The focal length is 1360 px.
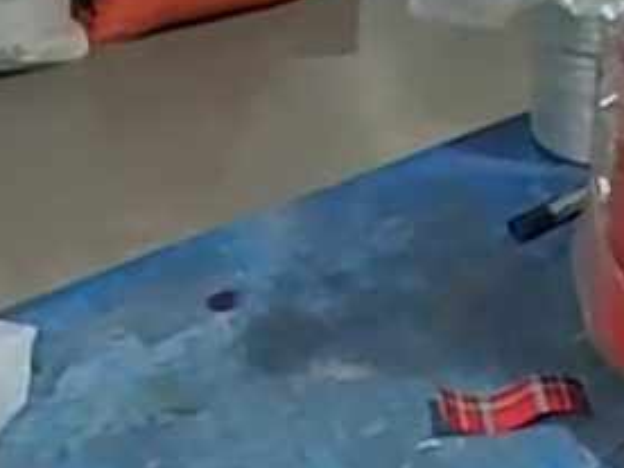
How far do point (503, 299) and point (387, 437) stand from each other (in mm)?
122

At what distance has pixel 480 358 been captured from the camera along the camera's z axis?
26.63 inches

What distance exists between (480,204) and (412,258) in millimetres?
60

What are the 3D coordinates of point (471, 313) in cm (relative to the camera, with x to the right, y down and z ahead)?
(8.2, 4.1, 69.9)

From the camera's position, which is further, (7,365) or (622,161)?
(7,365)

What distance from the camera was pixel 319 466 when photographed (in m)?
0.609

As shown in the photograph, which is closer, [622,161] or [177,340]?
[622,161]

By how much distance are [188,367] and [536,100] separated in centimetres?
28.2

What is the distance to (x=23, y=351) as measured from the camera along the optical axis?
2.194 ft

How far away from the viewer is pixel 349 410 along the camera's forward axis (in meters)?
0.633

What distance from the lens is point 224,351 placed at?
68.1 centimetres

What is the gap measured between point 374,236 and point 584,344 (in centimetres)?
14.4

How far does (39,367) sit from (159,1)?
202.3 cm

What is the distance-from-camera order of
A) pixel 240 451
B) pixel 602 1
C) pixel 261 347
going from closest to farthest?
pixel 602 1
pixel 240 451
pixel 261 347

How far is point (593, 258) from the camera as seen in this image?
0.640 metres

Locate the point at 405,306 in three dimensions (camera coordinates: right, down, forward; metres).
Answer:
(0.049, 0.038, 0.710)

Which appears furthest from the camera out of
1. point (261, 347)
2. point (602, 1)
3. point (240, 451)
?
point (261, 347)

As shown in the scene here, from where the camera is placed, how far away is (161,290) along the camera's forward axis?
731 millimetres

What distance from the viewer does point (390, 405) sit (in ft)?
2.077

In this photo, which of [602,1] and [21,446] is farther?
[21,446]

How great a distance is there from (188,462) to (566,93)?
1.064 feet

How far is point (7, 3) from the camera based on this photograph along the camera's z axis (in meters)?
2.388

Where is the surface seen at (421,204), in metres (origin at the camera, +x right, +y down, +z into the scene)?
(0.062, -0.017, 0.775)
